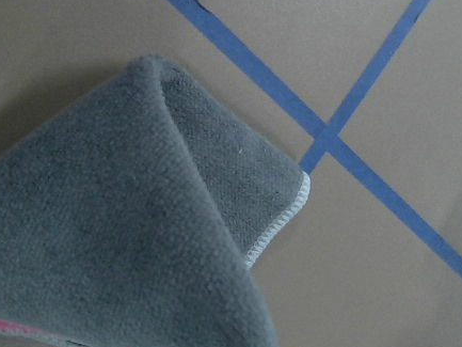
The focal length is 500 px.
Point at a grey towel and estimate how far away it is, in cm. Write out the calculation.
Pixel: (109, 234)
Edge pixels: (81, 344), (161, 58)
Span in the image = √((161 − 81)² + (344 − 58)²) = 297 px
Real span ≈ 11.6 cm
Distance from the camera = focal length × real span ÷ span in the image = 500 × 11.6 ÷ 297 = 19.5 cm
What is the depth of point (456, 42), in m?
0.288
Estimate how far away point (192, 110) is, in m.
0.219
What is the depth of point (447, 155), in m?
0.304
